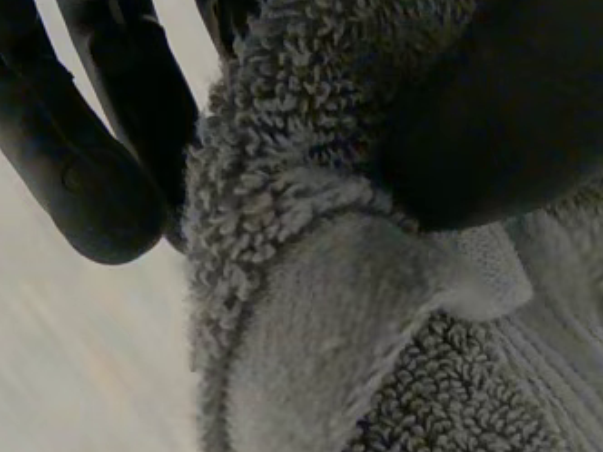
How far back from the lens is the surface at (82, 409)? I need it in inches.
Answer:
20.9 in
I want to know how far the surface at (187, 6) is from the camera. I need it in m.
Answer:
0.535 m
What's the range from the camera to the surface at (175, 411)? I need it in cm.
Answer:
55.0 cm
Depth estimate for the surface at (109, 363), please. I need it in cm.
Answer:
53.4 cm
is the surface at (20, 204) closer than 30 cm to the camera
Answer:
no
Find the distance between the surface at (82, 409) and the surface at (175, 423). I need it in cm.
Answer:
7.1 cm
